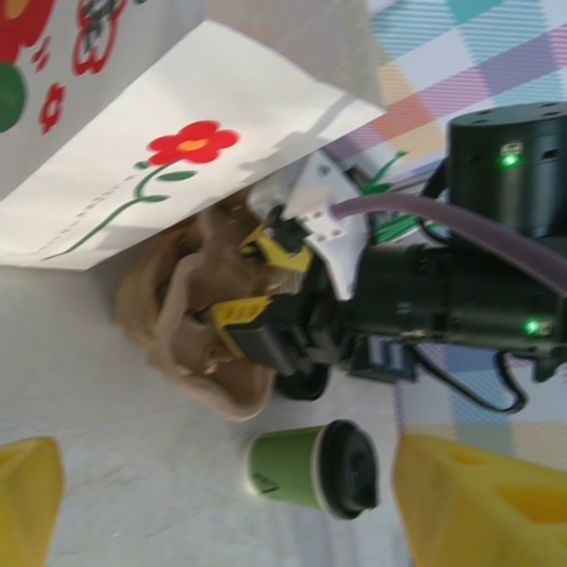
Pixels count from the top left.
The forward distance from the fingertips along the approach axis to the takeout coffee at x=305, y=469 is twenty-four centimetres.
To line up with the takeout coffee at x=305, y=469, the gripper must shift right.
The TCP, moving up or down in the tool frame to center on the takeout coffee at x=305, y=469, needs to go twenty-seven centimetres down.
